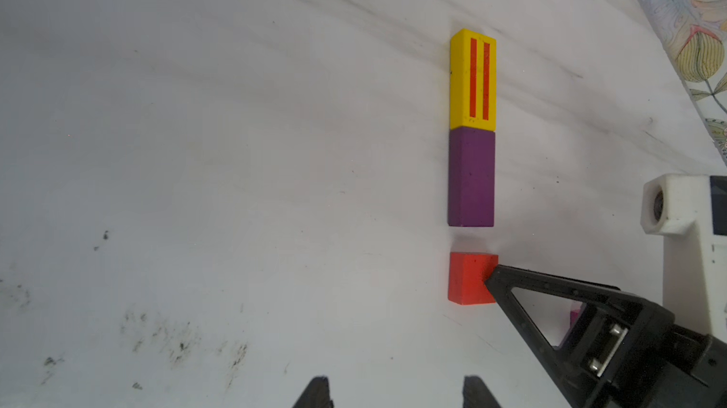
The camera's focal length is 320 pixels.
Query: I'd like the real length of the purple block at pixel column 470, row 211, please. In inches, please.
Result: 2 in, roughly.
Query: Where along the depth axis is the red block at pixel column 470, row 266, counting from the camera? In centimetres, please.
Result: Close to 20 cm.
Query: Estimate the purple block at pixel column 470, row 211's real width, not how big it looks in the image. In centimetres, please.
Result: 3 cm, roughly.
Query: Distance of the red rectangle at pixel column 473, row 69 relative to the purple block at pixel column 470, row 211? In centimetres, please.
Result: 8 cm or so.
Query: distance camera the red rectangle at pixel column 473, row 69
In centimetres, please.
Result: Its depth is about 20 cm.
